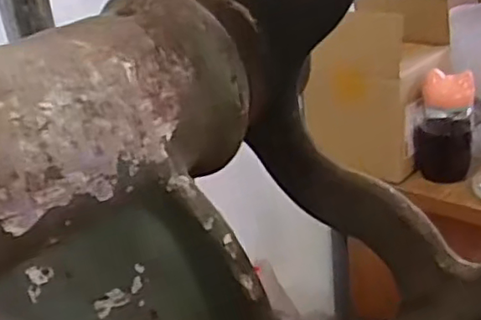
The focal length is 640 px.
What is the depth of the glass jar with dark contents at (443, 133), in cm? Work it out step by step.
Edges: (443, 72), (437, 183)
Actual span ≈ 15.2 cm
Apparent span = √((443 − 437)² + (183 − 72)²) = 111 px
Distance from the camera = focal length × actual span / apparent span = 640 × 15.2 / 111 = 87.6 cm
